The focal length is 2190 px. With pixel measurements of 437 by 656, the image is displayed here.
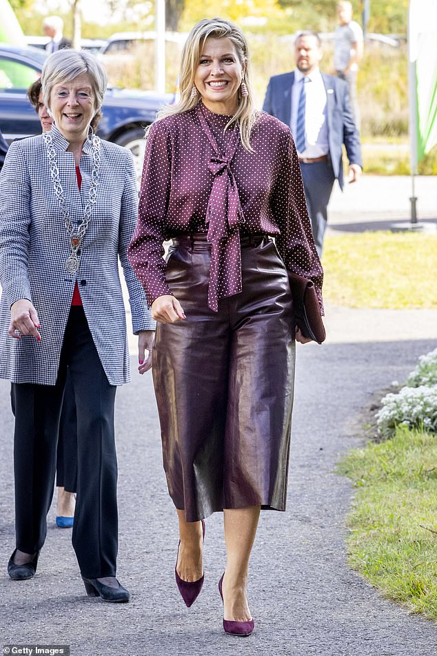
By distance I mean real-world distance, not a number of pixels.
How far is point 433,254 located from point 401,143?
29.2 m

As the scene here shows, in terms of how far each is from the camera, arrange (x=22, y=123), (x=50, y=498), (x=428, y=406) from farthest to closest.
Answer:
(x=22, y=123)
(x=428, y=406)
(x=50, y=498)

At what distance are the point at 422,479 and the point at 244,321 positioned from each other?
141 inches

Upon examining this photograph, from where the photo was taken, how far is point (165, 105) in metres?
8.15

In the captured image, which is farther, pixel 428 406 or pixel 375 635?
pixel 428 406

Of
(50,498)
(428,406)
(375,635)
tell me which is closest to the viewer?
(375,635)

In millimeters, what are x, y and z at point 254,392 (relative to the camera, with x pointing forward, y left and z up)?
(7375, -122, -216)

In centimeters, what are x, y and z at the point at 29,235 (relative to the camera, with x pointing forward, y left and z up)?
(831, 72, 35)

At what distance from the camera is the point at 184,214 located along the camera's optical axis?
24.2 ft

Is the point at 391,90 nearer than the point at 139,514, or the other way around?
the point at 139,514

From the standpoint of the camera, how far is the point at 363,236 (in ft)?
90.2

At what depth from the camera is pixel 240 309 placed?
741cm

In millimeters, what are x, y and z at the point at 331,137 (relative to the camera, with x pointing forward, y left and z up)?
(18875, -979, 1643)

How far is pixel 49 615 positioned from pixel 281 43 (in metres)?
55.0

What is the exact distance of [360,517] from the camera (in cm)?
981

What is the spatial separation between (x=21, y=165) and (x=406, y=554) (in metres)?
2.17

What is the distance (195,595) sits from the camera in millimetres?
7824

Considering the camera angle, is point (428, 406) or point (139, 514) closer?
point (139, 514)

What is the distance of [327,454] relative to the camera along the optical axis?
478 inches

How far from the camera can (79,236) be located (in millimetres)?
8266

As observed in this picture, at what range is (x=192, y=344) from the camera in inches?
292

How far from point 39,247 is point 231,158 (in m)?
1.19

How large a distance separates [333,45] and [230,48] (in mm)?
53934
